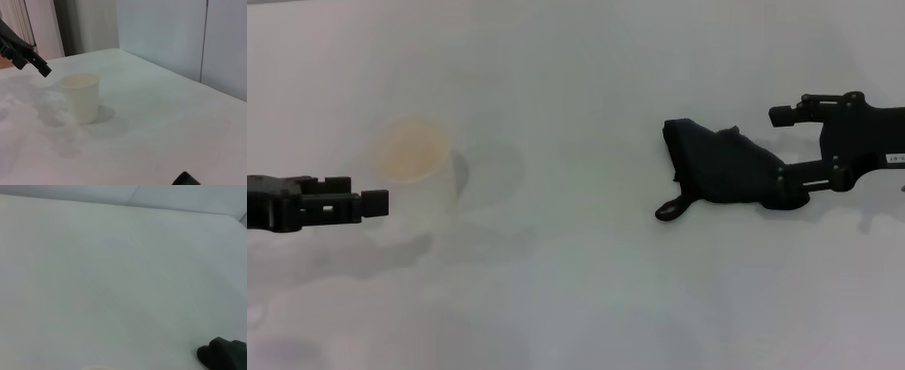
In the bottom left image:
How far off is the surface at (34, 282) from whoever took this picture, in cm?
Roughly 41.7 centimetres from the viewpoint.
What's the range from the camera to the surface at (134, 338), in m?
About 0.442 metres.
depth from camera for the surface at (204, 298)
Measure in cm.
Depth: 59.4 centimetres.
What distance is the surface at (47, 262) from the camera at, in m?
Roughly 0.455 metres.
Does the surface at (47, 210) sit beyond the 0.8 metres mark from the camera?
No.
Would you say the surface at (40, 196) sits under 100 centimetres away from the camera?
Yes.
